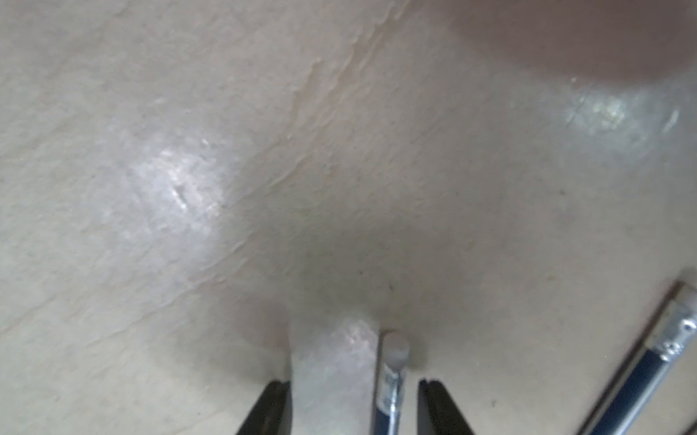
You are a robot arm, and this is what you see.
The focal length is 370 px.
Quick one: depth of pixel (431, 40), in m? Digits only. 0.073
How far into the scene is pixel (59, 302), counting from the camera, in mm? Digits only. 89
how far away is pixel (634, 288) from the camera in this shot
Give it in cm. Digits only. 9.7
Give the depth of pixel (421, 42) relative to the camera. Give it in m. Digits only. 0.073
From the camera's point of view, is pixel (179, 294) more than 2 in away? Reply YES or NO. YES
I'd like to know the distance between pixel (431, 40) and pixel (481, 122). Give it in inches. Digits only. 0.8
